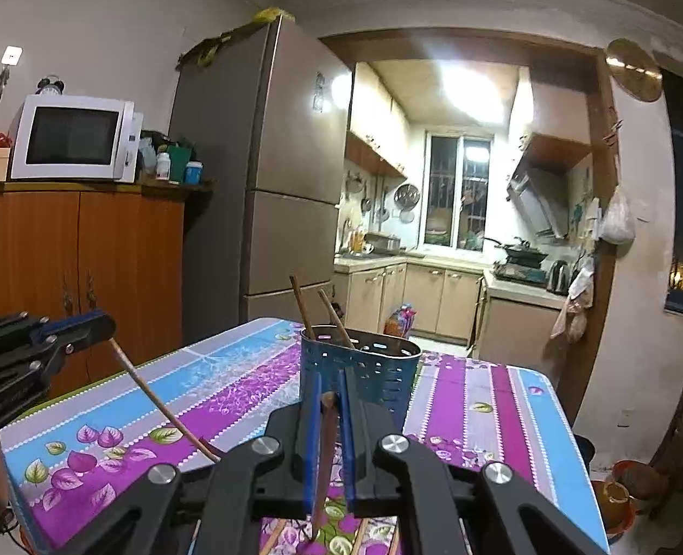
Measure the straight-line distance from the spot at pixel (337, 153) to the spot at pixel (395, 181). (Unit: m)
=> 2.378 m
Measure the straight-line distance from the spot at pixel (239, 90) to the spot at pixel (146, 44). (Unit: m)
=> 0.598 m
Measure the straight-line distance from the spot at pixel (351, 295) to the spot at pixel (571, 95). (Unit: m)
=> 1.833 m
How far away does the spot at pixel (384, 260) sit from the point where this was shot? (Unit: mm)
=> 2677 mm
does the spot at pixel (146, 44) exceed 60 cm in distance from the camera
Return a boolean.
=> true
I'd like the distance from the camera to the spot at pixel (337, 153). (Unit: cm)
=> 142.4 cm
